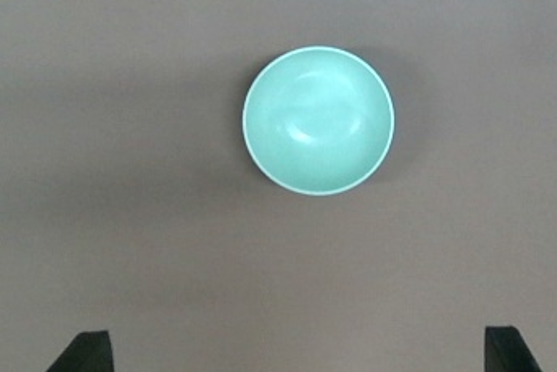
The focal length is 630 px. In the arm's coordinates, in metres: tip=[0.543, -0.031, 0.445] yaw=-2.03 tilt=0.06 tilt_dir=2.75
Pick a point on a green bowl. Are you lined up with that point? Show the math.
Green bowl: pixel (316, 108)
Going straight down, the gripper lands at: (322, 94)
Gap right in the image ≈ -0.006 m
Gap up in the image ≈ -0.013 m
Image right, in the arm's axes = (cos(yaw), sin(yaw)) = (cos(-2.03), sin(-2.03)) = (-0.443, -0.896)
Image up, in the arm's axes = (-sin(yaw), cos(yaw)) = (0.896, -0.443)
Move = gap right × image right + gap up × image up = -0.006 × (-0.443, -0.896) + (-0.013) × (0.896, -0.443) = (-0.009, 0.011) m
Goal = tip + move = (0.543, -0.031) + (-0.009, 0.011) = (0.534, -0.020) m
Length of the move = √((-0.009)² + 0.011²) = 0.014 m
Lined up (within 0.02 m)? 0.014 < 0.02, so yes
